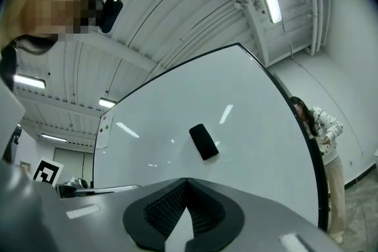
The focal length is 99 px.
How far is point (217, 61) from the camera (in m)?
0.39
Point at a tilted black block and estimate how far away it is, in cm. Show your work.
Pixel: (203, 141)
Opposite edges: (195, 125), (211, 157)
Apparent span = sqrt((211 - 195)^2 + (157 - 125)^2) = 36 px
True span ≈ 11.0 cm
Depth = focal length * true span / apparent span = 99 * 11.0 / 36 = 30.2 cm
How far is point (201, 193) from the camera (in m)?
0.08
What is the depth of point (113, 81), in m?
1.53
